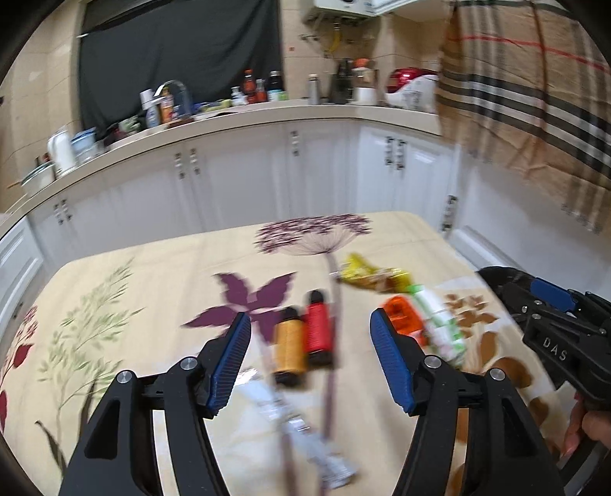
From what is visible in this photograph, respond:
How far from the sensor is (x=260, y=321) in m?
0.214

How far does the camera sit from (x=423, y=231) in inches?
12.73

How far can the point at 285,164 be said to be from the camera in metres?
1.013

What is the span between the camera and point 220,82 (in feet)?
3.814

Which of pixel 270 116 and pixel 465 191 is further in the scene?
pixel 270 116

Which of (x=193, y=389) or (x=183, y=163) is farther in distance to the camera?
(x=183, y=163)

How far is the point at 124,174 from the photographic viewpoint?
0.782 m

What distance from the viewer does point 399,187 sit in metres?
0.831

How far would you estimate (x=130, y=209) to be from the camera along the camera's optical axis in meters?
0.873

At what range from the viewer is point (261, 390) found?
14.8cm

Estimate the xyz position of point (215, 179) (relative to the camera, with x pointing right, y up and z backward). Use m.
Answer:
(-0.391, 0.300, -0.951)

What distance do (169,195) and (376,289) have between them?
997 mm

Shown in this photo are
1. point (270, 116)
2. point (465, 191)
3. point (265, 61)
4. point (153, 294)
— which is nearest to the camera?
point (153, 294)

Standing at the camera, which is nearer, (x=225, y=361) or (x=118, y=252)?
(x=225, y=361)

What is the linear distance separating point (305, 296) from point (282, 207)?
3.055 ft

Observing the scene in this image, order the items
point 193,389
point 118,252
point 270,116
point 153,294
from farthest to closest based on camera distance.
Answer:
1. point 270,116
2. point 118,252
3. point 153,294
4. point 193,389

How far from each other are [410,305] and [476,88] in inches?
21.28

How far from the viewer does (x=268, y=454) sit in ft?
0.372

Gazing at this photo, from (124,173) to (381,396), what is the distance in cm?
115.5

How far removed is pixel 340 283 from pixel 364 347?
0.083 m

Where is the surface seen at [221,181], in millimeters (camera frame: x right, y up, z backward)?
(-367, 292, -967)

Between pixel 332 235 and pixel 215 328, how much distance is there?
199mm

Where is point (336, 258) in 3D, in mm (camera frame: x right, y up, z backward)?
(38, -12, -287)
